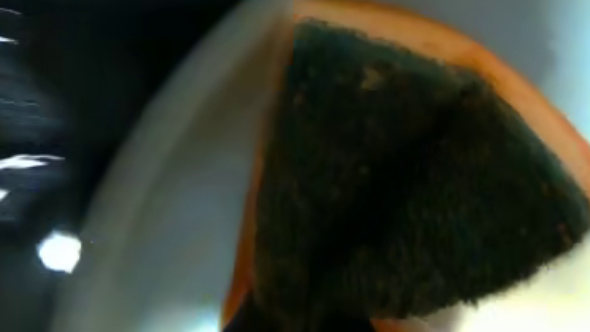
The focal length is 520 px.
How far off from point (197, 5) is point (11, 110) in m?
0.037

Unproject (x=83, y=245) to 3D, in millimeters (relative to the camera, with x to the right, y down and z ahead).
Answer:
(-38, 14, 93)

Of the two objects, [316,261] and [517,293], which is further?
[517,293]

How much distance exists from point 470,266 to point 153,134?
0.058 meters

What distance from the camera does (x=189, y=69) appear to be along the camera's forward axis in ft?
0.289

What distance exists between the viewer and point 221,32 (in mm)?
88

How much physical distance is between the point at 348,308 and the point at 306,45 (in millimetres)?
41

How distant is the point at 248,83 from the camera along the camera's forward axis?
0.289 feet

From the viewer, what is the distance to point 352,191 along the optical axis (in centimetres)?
7.9

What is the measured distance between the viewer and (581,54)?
3.79 inches

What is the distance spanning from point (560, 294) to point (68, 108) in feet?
0.340

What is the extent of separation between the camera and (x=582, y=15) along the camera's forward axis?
0.094 meters

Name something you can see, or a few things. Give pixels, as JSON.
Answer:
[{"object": "orange sponge", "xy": [421, 186]}]

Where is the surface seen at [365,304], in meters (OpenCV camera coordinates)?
(0.011, 0.021, 0.083)

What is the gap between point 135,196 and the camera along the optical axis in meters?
0.091

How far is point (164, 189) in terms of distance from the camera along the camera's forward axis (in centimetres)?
9.1
